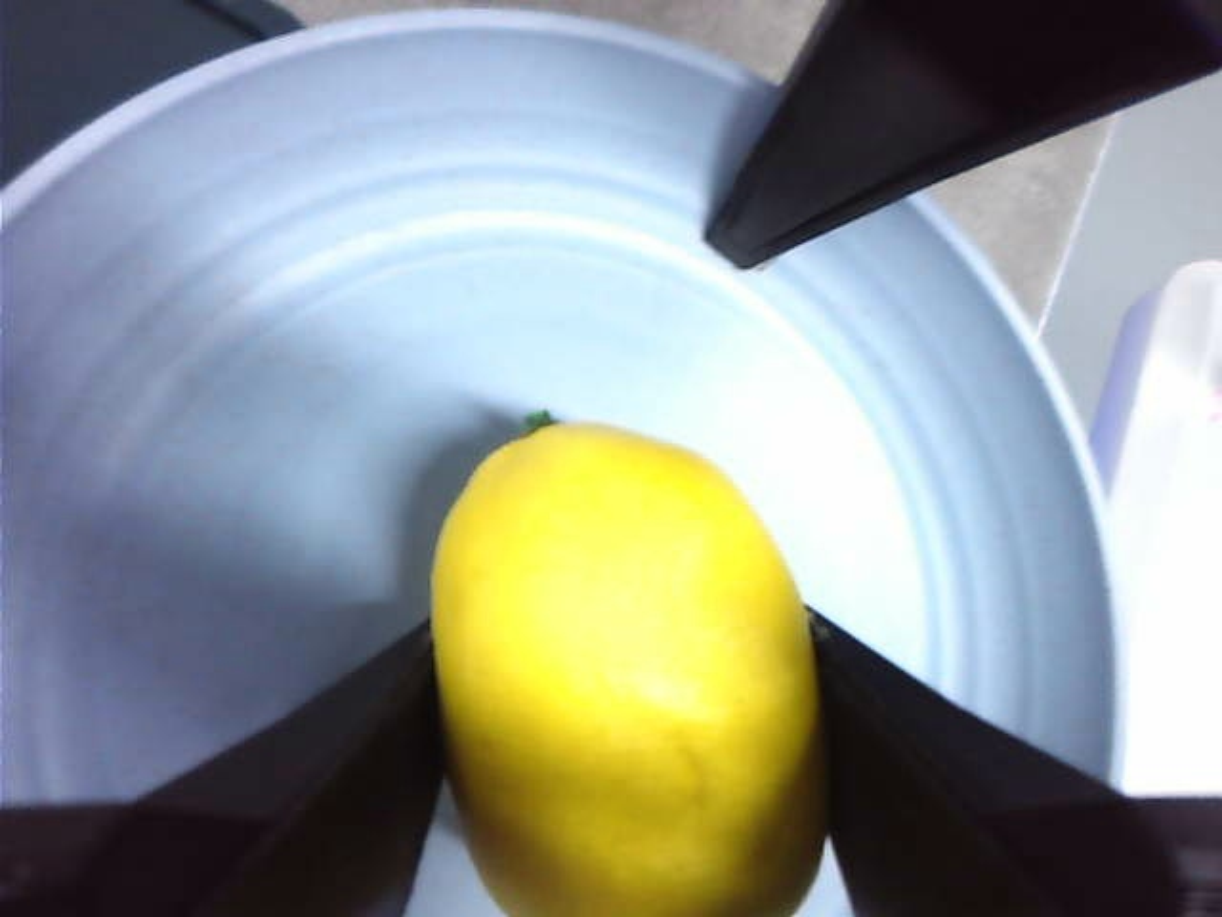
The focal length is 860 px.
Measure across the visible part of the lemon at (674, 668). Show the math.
Physical span ≈ 4.8 cm
Endpoints: (440, 689), (813, 657)
Span in the image = √((813 - 440)² + (689 - 657)²) = 374 px
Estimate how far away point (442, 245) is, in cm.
18.4
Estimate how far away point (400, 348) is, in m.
0.185
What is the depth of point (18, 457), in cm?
14.6
